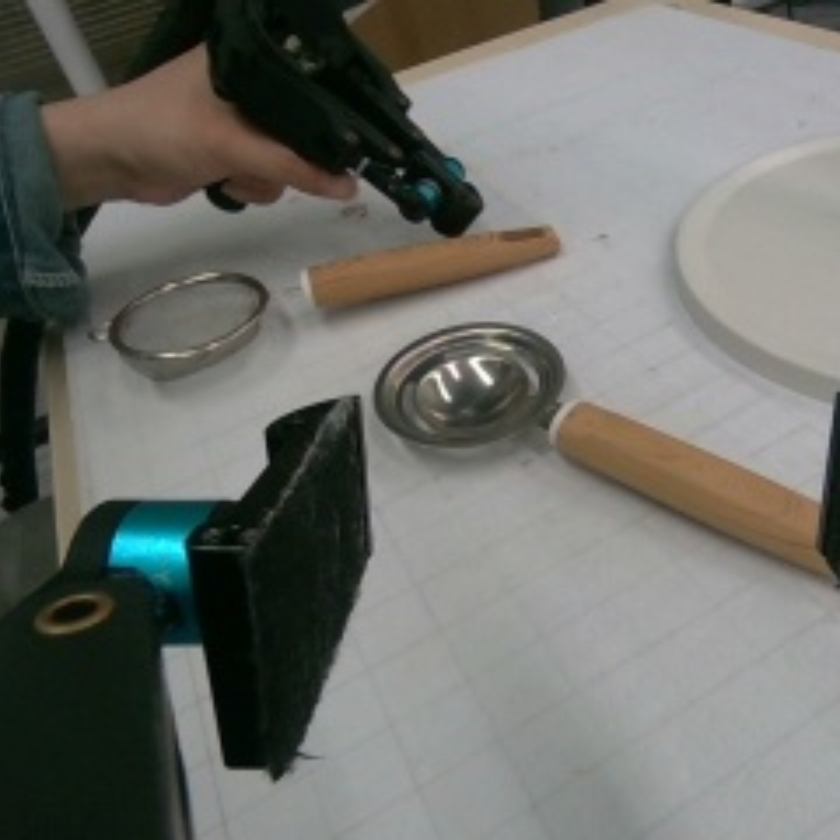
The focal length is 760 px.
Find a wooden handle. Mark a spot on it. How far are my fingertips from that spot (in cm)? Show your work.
Where the fingertips would meet: at (578, 462), depth: about 11.2 cm
Wooden handle: at (379, 274), depth: about 35.3 cm
Forward = object depth - fingertip depth = 35.3 - 11.2 = 24.1 cm
Right of the fingertips: about -7.3 cm
Down from the fingertips: about -7.3 cm
Total distance = sqrt(forward^2 + right^2 + down^2) = sqrt(24.1^2 + (-7.3)^2 + (-7.3)^2) = 26.2 cm
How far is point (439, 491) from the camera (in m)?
0.27
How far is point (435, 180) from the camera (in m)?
0.36
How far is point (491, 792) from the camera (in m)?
0.19
